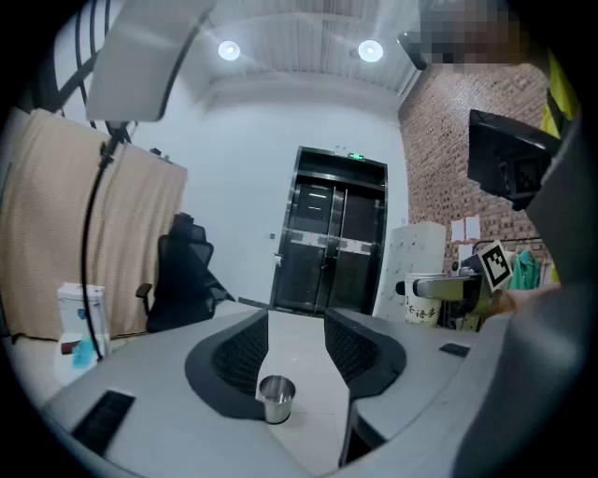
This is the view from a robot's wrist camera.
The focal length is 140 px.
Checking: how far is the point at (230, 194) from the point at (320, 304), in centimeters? 271.8 cm
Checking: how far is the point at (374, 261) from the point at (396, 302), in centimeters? 92.1 cm
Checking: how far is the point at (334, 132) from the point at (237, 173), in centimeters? 222.7 cm
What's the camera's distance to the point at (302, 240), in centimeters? 262.0 cm
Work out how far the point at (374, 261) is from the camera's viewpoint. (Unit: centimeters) 258.8 cm
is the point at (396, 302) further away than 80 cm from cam yes
